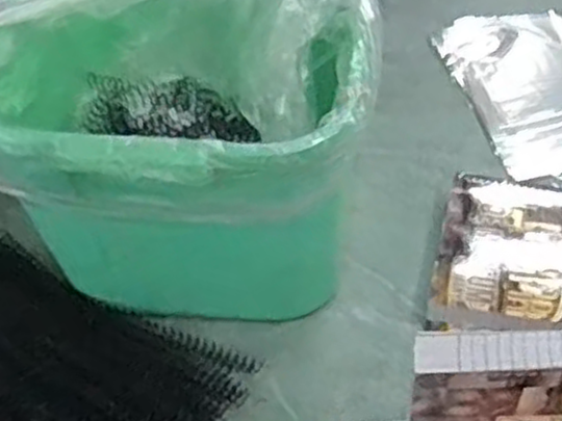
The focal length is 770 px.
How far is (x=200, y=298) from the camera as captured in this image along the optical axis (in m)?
0.590

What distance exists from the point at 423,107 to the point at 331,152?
1.093 ft

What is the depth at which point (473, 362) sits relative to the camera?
35.1 centimetres

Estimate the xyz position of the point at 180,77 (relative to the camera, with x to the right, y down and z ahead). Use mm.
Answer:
(-78, -109, 712)

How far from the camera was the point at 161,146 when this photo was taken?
0.465 meters

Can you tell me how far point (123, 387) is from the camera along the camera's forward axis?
21.76 inches

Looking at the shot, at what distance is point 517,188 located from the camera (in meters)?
0.663

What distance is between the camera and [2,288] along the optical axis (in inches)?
23.94

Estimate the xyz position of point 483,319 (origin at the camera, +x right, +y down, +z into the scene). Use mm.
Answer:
(150, 80, 552)

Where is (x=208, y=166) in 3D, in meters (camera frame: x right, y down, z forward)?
(-0.036, -0.023, 0.458)

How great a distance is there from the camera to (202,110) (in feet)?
2.268

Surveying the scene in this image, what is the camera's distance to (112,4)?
62.0 centimetres

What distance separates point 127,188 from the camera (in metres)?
0.473

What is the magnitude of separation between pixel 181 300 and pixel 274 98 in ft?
0.531
